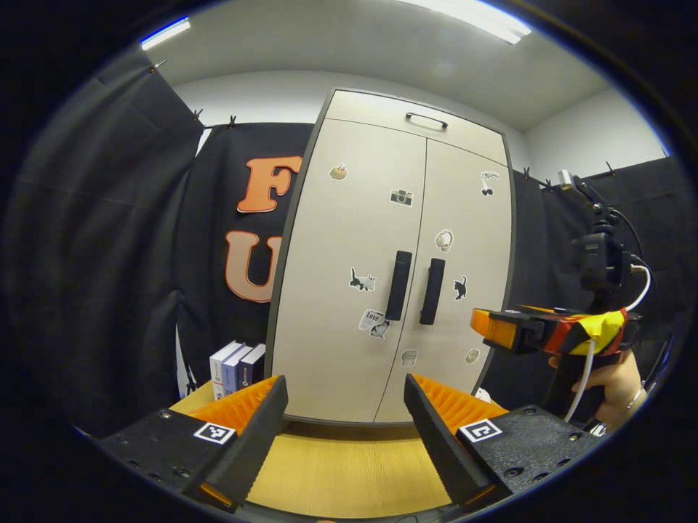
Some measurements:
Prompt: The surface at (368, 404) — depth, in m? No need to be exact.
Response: Close to 0.46 m.

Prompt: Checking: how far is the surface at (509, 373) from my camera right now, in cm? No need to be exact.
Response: Looks like 86 cm.

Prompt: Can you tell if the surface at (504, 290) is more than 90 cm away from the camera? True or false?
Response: false

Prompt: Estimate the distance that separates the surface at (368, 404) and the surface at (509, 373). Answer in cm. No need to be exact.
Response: Around 92 cm.

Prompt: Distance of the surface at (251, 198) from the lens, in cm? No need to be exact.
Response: Looks like 92 cm.

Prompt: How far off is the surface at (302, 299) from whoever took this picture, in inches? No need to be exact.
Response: I'd estimate 18 in.

